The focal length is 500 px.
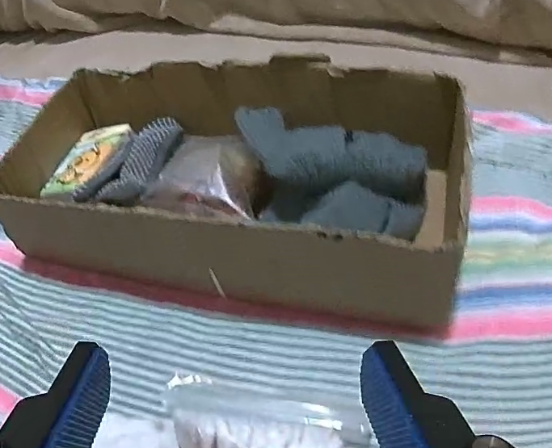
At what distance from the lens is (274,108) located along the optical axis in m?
0.30

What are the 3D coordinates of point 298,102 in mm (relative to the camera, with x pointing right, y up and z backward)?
(14, 72, -289)

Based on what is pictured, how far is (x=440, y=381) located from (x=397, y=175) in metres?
0.10

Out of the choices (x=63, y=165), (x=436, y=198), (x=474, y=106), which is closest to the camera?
(x=436, y=198)

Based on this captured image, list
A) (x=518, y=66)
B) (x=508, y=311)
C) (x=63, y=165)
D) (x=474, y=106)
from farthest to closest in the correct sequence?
(x=518, y=66) > (x=474, y=106) > (x=63, y=165) > (x=508, y=311)

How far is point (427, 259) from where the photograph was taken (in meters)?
0.18

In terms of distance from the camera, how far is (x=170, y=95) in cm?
31.4

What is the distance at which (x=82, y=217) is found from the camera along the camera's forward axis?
22.6 cm

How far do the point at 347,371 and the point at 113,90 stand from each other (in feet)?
0.79

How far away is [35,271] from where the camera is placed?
0.28m

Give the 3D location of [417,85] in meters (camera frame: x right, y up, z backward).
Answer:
(0.079, 0.076, -0.260)

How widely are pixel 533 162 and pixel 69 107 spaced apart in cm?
31.3

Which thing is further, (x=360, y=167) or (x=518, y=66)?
(x=518, y=66)

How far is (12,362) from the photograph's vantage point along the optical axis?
243 mm

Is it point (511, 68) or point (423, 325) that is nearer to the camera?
point (423, 325)

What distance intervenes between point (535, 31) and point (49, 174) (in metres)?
0.43

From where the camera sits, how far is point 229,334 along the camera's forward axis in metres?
0.24

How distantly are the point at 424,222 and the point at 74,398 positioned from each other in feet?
0.71

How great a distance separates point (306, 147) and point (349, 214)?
4.1cm

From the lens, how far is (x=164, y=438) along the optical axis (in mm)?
195

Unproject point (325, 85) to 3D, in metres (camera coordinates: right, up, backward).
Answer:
(0.029, 0.079, -0.277)

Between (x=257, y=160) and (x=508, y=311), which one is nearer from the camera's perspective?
(x=508, y=311)

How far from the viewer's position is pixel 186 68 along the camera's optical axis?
0.30 metres
